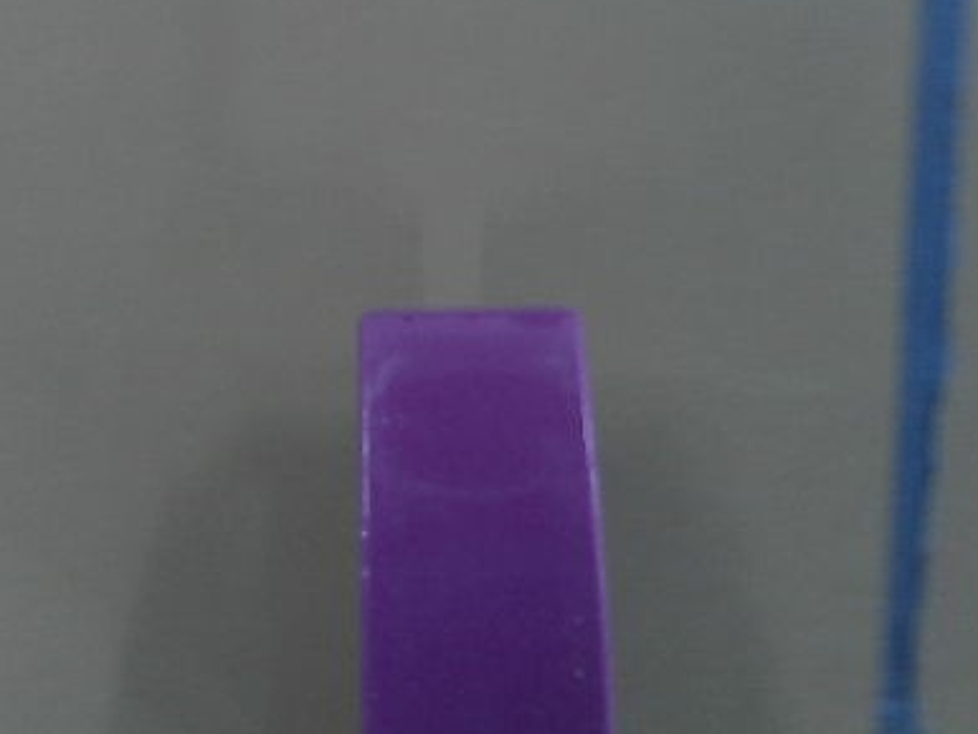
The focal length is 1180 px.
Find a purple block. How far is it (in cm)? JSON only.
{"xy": [485, 573], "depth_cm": 15.0}
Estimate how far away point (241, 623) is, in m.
0.203
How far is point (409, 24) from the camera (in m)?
0.212
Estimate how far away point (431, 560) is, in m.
0.150
